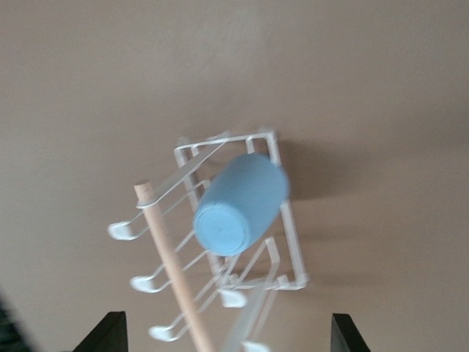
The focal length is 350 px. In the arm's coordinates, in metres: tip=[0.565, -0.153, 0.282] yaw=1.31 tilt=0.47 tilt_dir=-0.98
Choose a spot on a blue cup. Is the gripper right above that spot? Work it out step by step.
Blue cup: at (239, 207)
Where the gripper would land: (317, 156)
Error right in the picture ≈ -0.041 m
Error up in the picture ≈ 0.000 m
Picture right, in the arm's axes = (cos(yaw), sin(yaw)) = (cos(1.31), sin(1.31)) = (0.258, 0.966)
Picture up, in the arm's axes = (-sin(yaw), cos(yaw)) = (-0.966, 0.258)
Move = error right × picture right + error up × picture up = -0.041 × (0.258, 0.966) + 0.000 × (-0.966, 0.258) = (-0.011, -0.040) m
New position = tip + move = (0.565, -0.153) + (-0.011, -0.040) = (0.554, -0.193) m
Length of the move = √((-0.011)² + (-0.040)²) = 0.041 m
Lined up (within 0.02 m)? 0.041 ≥ 0.02, so no
